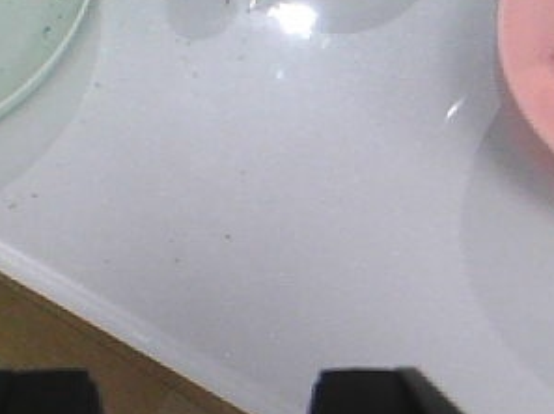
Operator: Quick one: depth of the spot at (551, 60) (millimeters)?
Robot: 364 millimeters
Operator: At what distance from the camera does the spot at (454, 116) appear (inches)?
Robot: 14.6 inches
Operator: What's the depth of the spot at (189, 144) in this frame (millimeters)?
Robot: 362 millimeters
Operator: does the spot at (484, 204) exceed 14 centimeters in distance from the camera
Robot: Yep
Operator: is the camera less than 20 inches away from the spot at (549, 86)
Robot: Yep
